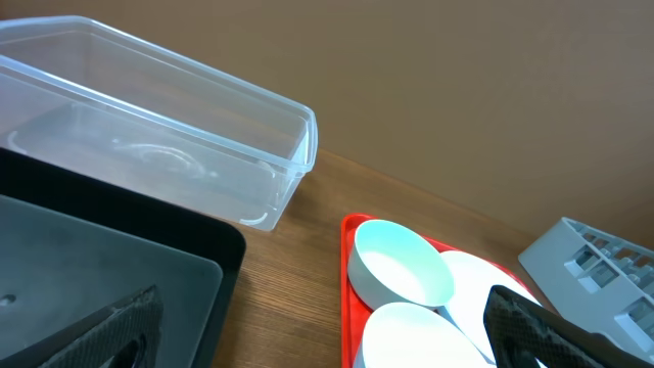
> With respect to the gripper, is the black tray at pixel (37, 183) located on the left or on the right?
That's left.
> Q: lateral offset of the white cup at pixel (399, 272) from the end effector's fingertips.
About 8.5cm right.
> From the fingertips, how far forward (along the gripper axis) is the white cup at pixel (399, 272)?
Around 23.5cm forward.
> What's the remaining forward stroke to the black tray?
16.9cm in the pointing direction.
